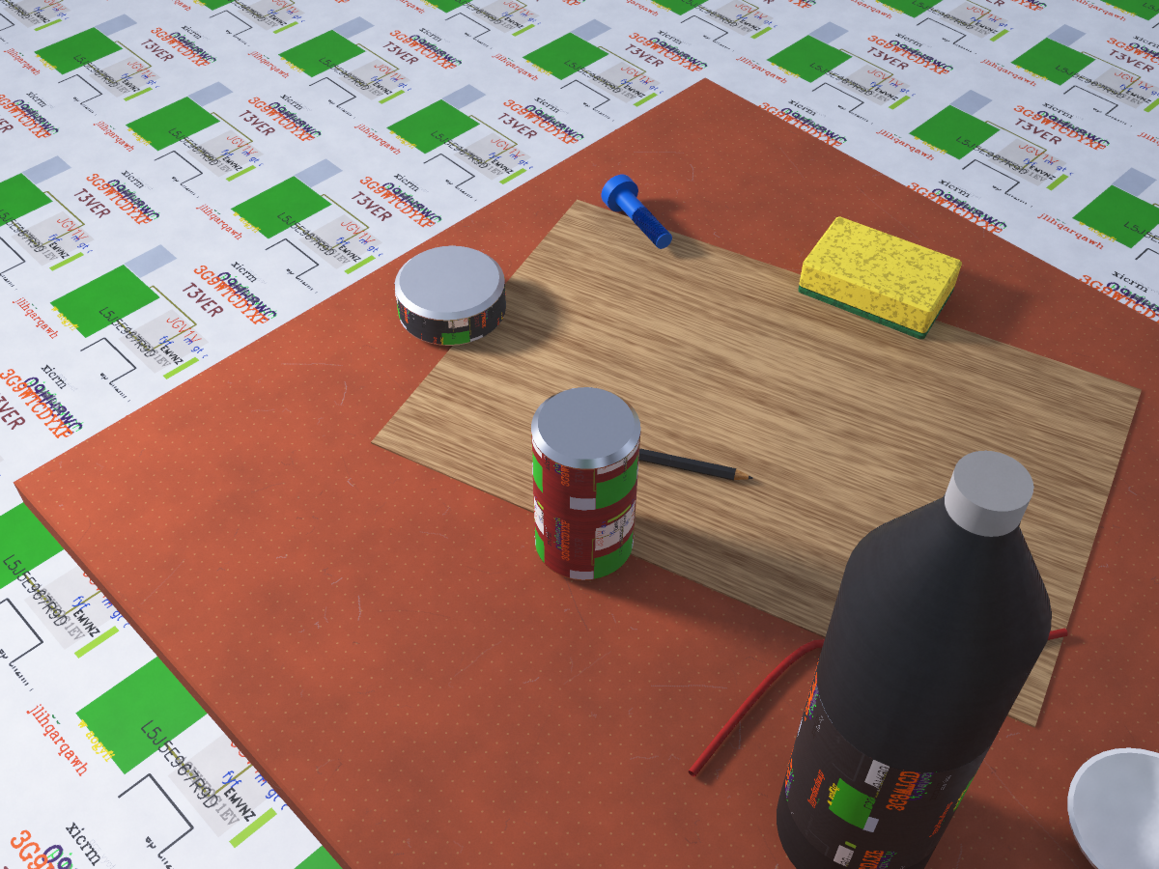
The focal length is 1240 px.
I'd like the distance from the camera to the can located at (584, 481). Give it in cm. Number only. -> 73.6
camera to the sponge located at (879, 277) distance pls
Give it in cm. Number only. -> 96.8
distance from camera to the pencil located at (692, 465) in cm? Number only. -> 87.3
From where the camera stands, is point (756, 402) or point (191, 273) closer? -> point (756, 402)
